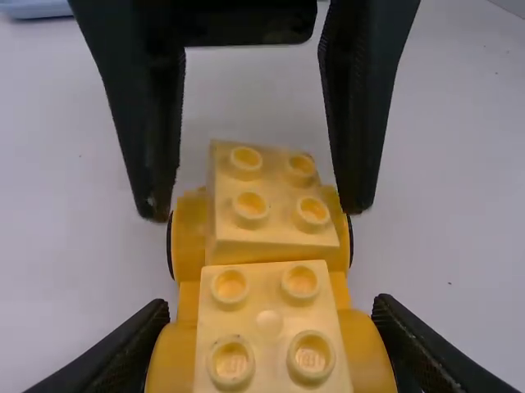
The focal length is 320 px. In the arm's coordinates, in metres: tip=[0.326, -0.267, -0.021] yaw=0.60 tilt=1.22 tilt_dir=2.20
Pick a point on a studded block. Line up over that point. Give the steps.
Studded block: pixel (270, 322)
Spot straight below the gripper: (271, 315)
Gap right in the image ≈ 0.002 m
Gap up in the image ≈ -0.011 m
Image right, in the arm's axes = (cos(yaw), sin(yaw)) = (cos(0.60), sin(0.60)) = (0.825, 0.565)
Image up, in the arm's axes = (-sin(yaw), cos(yaw)) = (-0.565, 0.825)
Move = gap right * image right + gap up * image up = 0.002 * (0.825, 0.565) + (-0.011) * (-0.565, 0.825) = (0.008, -0.008) m
New position = tip + move = (0.326, -0.267) + (0.008, -0.008) = (0.334, -0.275) m
Length of the move = sqrt(0.008^2 + (-0.008)^2) = 0.011 m
Already lined up (within 0.02 m)? 0.011 < 0.02, so yes
